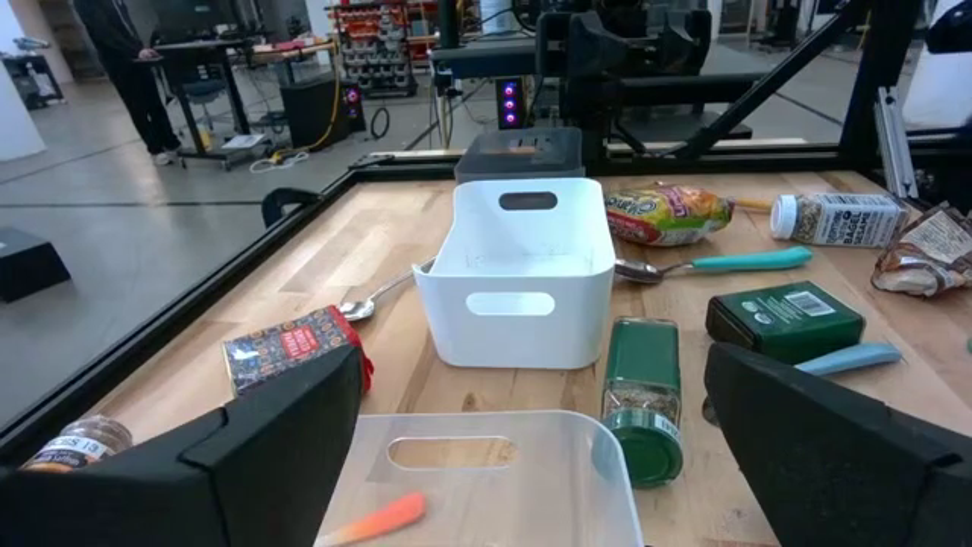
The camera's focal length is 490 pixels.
### To tow the thin handle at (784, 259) toward the nearer side edge of the picture, do you pull it left?
No.

### To bring the camera into contact with one of the thin handle or the green spice jar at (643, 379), which needs more travel?
The thin handle.

### From the middle of the image, which direction, right or left, should a sideways sweep go so that it reaches the border having never met the thin handle?
Left.

### Does a band rising from the image's bottom edge touch the green spice jar before it touches the thin handle?
Yes.

### With one ping from a sonar on the camera, would it pick up the echo off the thin handle before the one off the green spice jar?
No.

